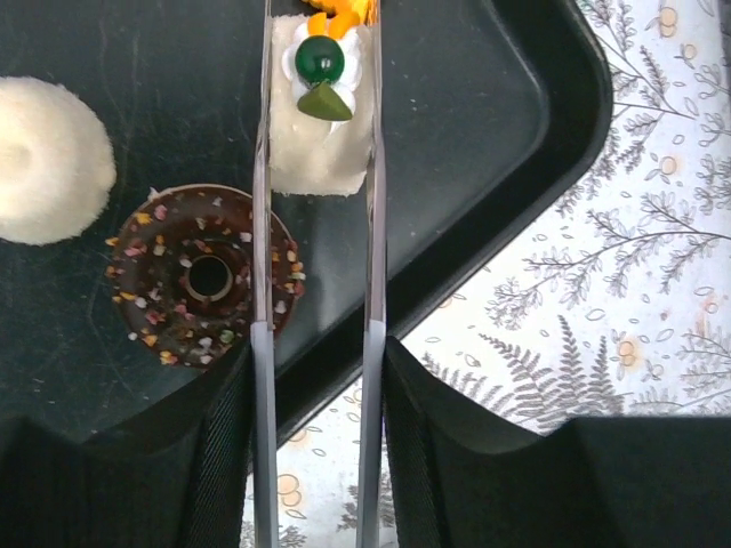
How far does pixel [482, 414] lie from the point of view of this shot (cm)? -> 8.8 cm
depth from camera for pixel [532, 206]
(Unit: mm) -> 206 mm
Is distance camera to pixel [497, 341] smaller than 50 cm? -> Yep
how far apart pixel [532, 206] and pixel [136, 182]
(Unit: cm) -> 15.8 cm
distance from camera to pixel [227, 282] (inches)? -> 7.1 in
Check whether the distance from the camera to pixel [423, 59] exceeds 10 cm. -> Yep
